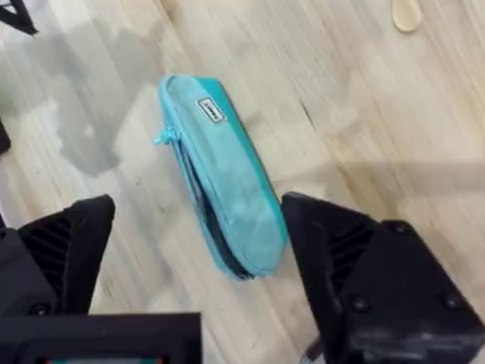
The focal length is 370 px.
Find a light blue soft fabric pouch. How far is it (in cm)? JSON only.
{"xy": [203, 131], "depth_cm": 37.4}
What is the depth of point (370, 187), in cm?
39.8
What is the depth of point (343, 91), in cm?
40.0
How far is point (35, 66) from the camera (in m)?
0.517
